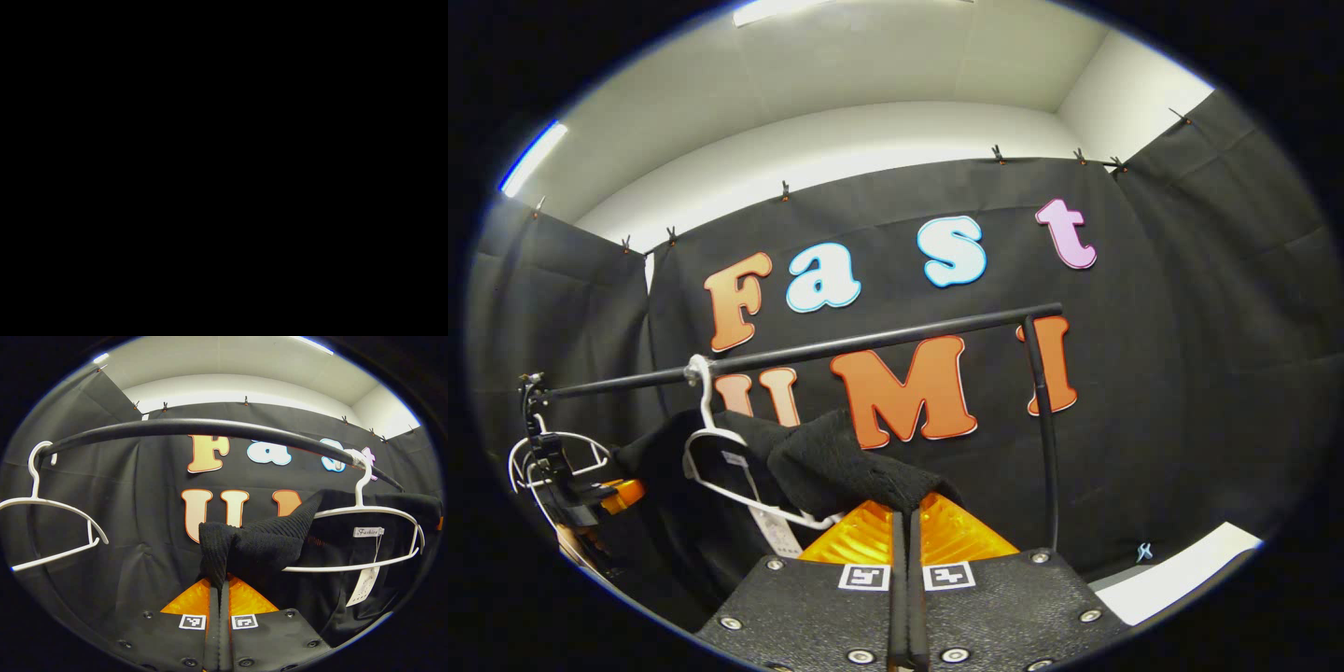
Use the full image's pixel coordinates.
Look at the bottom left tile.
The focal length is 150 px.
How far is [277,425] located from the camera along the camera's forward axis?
0.731 metres

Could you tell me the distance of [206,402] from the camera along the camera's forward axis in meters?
0.813

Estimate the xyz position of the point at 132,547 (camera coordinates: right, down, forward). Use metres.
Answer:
(-0.492, 0.267, 0.667)

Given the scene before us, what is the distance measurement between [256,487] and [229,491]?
0.424ft

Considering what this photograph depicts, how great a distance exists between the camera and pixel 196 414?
31.82 inches

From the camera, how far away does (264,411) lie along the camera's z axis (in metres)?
0.756

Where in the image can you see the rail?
(200,428)

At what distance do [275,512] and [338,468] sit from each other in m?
0.503

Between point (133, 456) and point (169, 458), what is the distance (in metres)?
0.234

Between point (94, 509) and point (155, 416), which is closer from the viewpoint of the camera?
point (94, 509)

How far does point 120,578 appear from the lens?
532 millimetres

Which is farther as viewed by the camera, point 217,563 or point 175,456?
point 175,456

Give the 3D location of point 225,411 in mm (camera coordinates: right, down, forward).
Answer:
(16, -679, 793)

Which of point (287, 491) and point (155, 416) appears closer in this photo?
point (287, 491)

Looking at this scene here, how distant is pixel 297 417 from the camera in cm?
72.2

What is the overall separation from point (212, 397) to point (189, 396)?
0.609 ft

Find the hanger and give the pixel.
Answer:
(359, 497)

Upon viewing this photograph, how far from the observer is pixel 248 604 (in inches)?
3.21

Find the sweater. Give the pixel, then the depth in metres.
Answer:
(257,545), 0.126 metres

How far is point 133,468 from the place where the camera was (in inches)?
29.39
